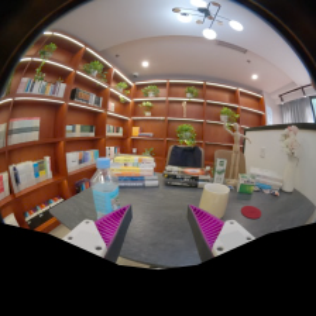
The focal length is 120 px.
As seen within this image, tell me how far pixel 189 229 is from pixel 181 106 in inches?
100.77

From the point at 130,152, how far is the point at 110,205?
2.662 metres

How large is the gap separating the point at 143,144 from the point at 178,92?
1434mm

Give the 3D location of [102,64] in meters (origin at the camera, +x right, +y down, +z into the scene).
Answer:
(-1.011, -1.665, 1.528)

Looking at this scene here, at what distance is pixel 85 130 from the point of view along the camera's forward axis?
5.323 ft

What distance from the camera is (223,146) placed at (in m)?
2.339

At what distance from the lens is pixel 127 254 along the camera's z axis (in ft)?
0.547

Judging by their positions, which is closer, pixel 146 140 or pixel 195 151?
pixel 195 151

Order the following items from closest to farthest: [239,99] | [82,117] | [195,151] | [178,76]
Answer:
[195,151], [82,117], [239,99], [178,76]

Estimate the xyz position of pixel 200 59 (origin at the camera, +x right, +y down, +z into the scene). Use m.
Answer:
(0.748, -1.726, 1.555)

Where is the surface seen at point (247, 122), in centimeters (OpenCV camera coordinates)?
(197.4, -78.5, 212.2)

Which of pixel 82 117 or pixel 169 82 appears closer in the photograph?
pixel 82 117

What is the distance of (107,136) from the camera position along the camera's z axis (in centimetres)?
206.1

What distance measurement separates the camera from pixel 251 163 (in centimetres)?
105.7

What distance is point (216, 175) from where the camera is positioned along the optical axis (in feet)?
1.842

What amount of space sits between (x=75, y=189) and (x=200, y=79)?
3.209m

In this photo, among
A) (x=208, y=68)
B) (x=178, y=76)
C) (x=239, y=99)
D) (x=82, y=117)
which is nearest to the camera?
(x=82, y=117)

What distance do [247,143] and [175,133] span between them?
1609 mm

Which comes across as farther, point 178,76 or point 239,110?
point 178,76

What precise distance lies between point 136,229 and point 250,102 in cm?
319.4

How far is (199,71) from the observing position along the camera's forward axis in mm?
1940

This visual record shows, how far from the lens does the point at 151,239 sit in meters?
0.221

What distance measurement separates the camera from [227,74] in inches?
68.49
